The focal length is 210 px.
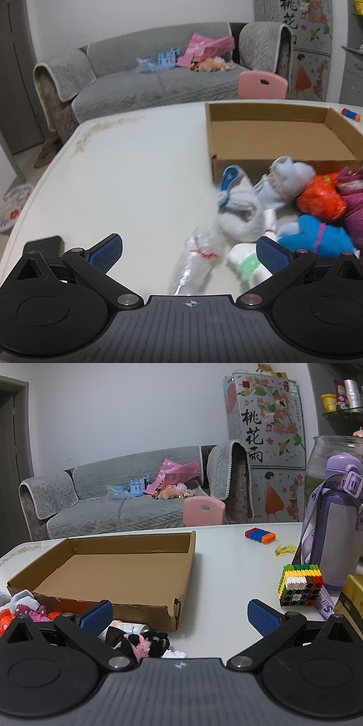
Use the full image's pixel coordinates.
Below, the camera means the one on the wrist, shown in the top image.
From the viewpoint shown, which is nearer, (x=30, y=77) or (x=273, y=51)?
(x=273, y=51)

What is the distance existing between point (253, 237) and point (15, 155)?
98.59 inches

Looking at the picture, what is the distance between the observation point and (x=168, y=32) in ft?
4.357

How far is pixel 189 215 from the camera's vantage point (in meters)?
0.275

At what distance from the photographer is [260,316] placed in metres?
0.048

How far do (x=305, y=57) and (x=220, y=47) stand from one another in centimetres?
63.0

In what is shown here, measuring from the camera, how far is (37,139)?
1735 mm

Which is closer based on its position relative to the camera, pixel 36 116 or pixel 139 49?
pixel 139 49

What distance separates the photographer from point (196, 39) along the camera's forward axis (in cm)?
131.7

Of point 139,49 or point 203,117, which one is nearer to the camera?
point 203,117

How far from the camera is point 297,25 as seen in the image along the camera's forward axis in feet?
3.151

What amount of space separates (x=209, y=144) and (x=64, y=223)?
0.839ft

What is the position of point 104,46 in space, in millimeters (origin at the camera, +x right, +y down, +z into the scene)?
(-631, -1090, 1346)

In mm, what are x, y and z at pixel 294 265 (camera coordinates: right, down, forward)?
(48, 36, 75)

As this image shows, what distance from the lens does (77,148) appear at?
46.5 cm

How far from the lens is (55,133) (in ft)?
5.667

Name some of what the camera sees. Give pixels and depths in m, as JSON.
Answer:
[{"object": "grey sofa", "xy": [141, 73], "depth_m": 1.302}, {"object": "white worktop", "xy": [135, 167], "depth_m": 0.373}, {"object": "white-and-green sock", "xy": [244, 264], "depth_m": 0.180}, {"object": "shallow cardboard box", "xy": [280, 134], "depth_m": 0.401}, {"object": "pale blue sock", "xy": [283, 179], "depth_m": 0.232}]

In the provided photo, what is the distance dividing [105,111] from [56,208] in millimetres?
971
